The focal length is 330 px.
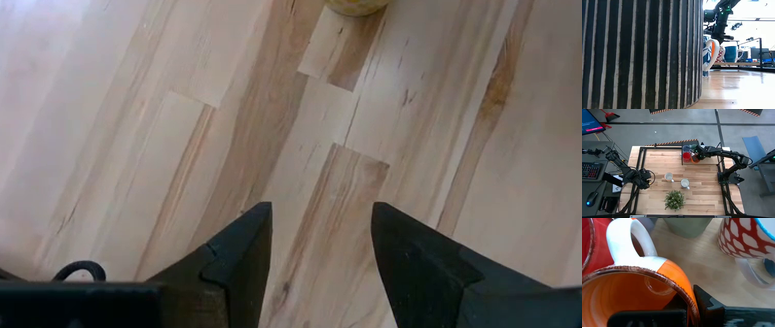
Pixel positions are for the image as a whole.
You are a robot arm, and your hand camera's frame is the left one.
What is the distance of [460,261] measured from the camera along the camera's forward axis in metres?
0.066

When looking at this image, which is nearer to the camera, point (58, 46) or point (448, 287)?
point (448, 287)

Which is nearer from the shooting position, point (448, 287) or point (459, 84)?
point (448, 287)

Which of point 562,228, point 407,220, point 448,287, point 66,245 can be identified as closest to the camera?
point 448,287

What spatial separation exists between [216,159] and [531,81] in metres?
0.236

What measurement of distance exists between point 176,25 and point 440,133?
0.707 ft

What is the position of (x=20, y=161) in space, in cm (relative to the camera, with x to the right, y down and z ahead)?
(-21.1, -0.2, 26.1)

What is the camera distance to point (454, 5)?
24.2 centimetres

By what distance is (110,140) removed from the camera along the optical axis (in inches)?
10.09

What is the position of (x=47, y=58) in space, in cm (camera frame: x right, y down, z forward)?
(-19.5, -8.5, 26.6)

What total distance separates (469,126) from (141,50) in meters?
0.254

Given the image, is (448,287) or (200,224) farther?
(200,224)

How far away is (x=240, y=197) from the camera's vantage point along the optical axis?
244 millimetres

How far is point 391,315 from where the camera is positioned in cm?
22.9

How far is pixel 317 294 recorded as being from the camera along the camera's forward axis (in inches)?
9.22

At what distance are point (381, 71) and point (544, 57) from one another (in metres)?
0.117

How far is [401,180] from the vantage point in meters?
0.236

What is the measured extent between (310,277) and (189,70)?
0.584 feet

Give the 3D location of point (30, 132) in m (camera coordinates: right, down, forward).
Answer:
(-0.205, -0.025, 0.262)

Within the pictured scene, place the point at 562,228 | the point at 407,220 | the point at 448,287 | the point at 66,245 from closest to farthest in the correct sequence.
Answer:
1. the point at 448,287
2. the point at 407,220
3. the point at 562,228
4. the point at 66,245

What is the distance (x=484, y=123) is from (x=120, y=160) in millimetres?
271

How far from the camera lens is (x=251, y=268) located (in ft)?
0.242

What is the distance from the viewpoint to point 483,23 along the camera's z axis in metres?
0.239
